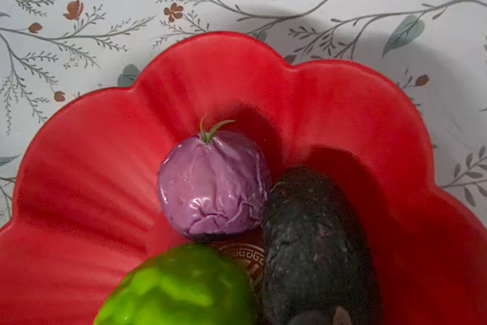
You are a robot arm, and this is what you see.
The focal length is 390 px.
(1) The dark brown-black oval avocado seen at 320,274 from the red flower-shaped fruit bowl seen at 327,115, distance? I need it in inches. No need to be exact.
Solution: about 3 in
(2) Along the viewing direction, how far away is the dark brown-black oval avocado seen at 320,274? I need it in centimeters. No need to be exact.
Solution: about 17 cm
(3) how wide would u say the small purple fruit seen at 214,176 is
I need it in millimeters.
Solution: about 54 mm
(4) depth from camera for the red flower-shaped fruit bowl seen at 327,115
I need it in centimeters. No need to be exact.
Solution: about 21 cm
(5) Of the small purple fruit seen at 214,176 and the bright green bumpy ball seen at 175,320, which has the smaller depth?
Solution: the bright green bumpy ball
